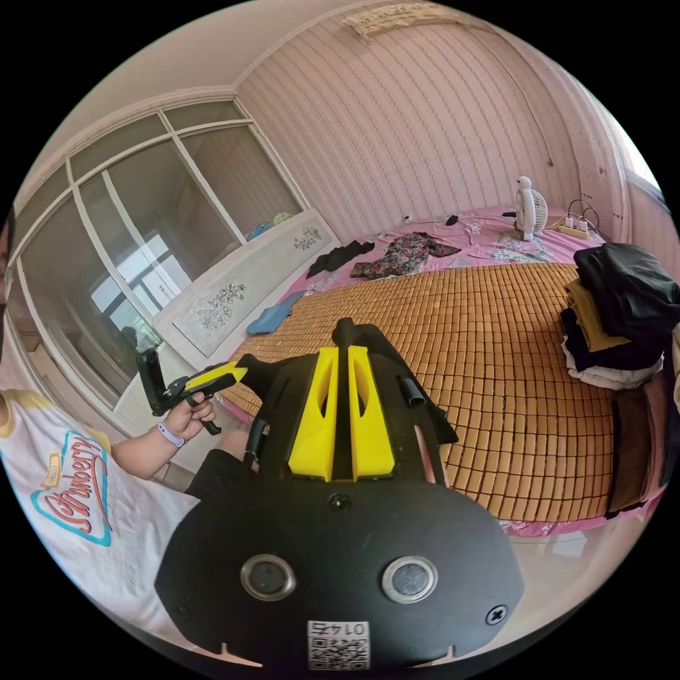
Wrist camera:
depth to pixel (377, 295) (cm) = 91.0
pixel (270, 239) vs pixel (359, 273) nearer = pixel (359, 273)
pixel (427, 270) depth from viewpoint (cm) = 85.5
